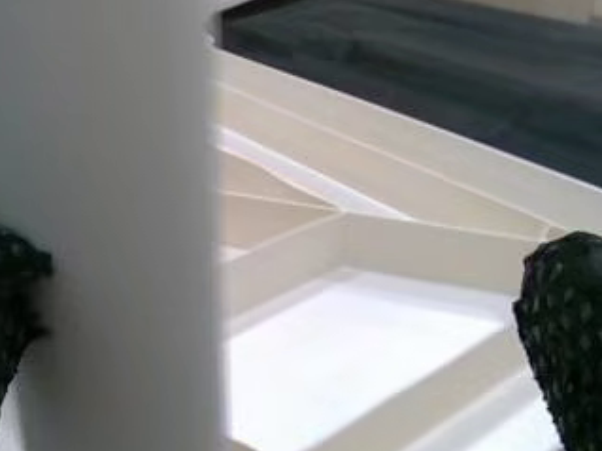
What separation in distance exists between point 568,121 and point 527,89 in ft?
0.241

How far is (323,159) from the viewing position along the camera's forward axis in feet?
1.654

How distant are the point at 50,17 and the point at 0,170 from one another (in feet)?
0.064

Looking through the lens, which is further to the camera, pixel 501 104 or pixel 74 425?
pixel 501 104

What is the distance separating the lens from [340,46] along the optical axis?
2.552 ft

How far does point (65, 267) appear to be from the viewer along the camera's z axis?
8.8 cm

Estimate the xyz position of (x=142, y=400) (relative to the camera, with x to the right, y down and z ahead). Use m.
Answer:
(-0.020, 0.023, 0.097)

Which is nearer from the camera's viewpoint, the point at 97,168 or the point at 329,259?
the point at 97,168

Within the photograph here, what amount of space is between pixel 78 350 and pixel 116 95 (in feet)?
0.105

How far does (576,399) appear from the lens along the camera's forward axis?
0.287ft

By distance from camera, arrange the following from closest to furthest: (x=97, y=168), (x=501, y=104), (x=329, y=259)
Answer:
(x=97, y=168) → (x=329, y=259) → (x=501, y=104)

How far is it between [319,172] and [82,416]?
15.99 inches

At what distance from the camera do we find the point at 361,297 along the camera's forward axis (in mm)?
355

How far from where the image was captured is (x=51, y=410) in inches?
3.76

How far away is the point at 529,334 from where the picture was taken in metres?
0.099

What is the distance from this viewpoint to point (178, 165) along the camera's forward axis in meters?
0.092

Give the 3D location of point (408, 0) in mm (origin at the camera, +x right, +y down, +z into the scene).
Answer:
(125, -260, 903)

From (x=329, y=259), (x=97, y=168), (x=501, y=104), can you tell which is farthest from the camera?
(x=501, y=104)

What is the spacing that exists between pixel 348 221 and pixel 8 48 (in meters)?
0.303

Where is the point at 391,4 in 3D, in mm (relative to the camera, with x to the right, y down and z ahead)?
(104, -253, 893)

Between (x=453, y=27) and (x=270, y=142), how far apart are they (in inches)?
14.82

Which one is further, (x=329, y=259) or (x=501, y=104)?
(x=501, y=104)

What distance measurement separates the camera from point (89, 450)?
0.319 ft
